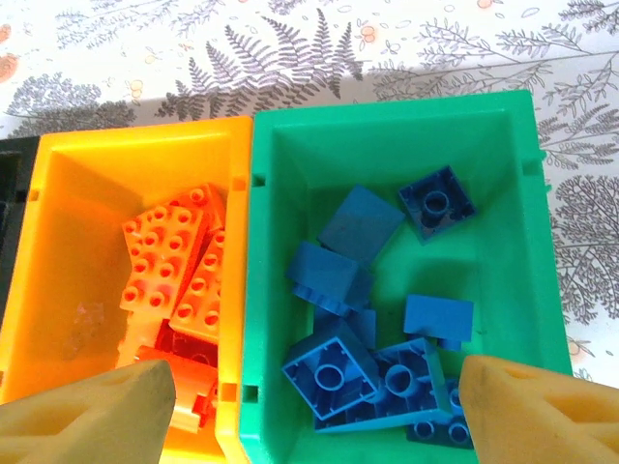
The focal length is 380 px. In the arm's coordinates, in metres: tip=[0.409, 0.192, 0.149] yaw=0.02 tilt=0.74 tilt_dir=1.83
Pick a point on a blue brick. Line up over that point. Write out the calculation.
Blue brick: at (330, 366)
Spot straight below the gripper: (352, 358)
Offset right in the picture ≈ -0.012 m
Offset up in the picture ≈ -0.004 m
Picture right, in the arm's axes = (cos(yaw), sin(yaw)) = (cos(0.02), sin(0.02)) = (1.000, 0.020)
Picture up, in the arm's axes = (-sin(yaw), cos(yaw)) = (-0.020, 1.000)
Move = offset right × picture right + offset up × picture up = -0.012 × (1.000, 0.020) + (-0.004) × (-0.020, 1.000) = (-0.012, -0.004) m
New position = tip + move = (0.409, 0.192) + (-0.012, -0.004) = (0.397, 0.188) m
Length of the move = √((-0.012)² + (-0.004)²) = 0.013 m
Lined up to begin with (within 0.02 m)? 0.013 < 0.02, so yes
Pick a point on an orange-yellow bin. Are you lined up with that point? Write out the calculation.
Orange-yellow bin: at (98, 178)
Spot straight below the gripper: (352, 358)
Offset right in the picture ≈ -0.148 m
Offset up in the picture ≈ 0.102 m
Picture right, in the arm's axes = (cos(yaw), sin(yaw)) = (cos(0.02), sin(0.02)) = (1.000, 0.020)
Picture up, in the arm's axes = (-sin(yaw), cos(yaw)) = (-0.020, 1.000)
Move = offset right × picture right + offset up × picture up = -0.148 × (1.000, 0.020) + 0.102 × (-0.020, 1.000) = (-0.150, 0.099) m
New position = tip + move = (0.409, 0.192) + (-0.150, 0.099) = (0.259, 0.291) m
Length of the move = √((-0.150)² + 0.099²) = 0.180 m
Lined up (within 0.02 m)? 0.180 ≥ 0.02, so no
